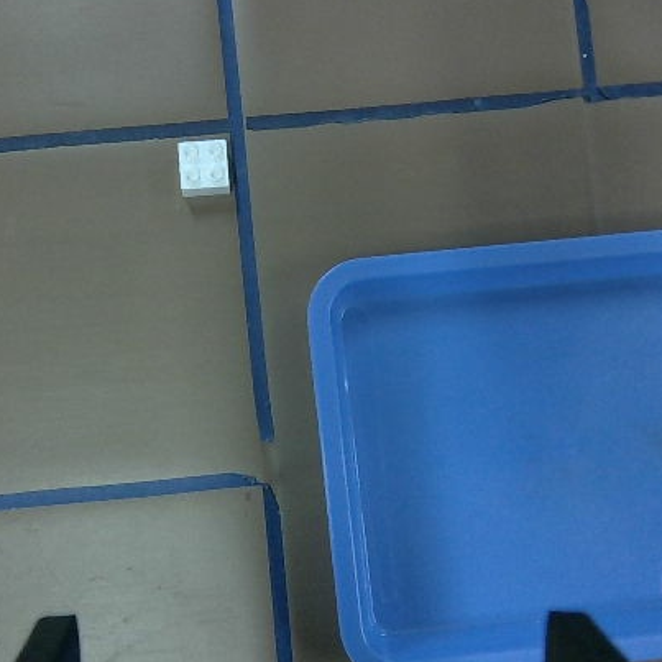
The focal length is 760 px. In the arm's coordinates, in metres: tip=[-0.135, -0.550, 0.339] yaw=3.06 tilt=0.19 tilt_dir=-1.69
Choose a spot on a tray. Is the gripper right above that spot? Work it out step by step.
Tray: pixel (549, 447)
Where the gripper would land: (274, 477)
Offset right in the image ≈ 0.184 m
Offset up in the image ≈ 0.018 m
Image right, in the arm's axes = (cos(yaw), sin(yaw)) = (cos(3.06), sin(3.06)) = (-0.997, 0.082)
Image up, in the arm's axes = (-sin(yaw), cos(yaw)) = (-0.082, -0.997)
Move = offset right × image right + offset up × image up = 0.184 × (-0.997, 0.082) + 0.018 × (-0.082, -0.997) = (-0.185, -0.003) m
New position = tip + move = (-0.135, -0.550) + (-0.185, -0.003) = (-0.320, -0.553) m
Distance to move = √((-0.185)² + (-0.003)²) = 0.185 m
Lined up (within 0.02 m)? 0.185 ≥ 0.02, so no
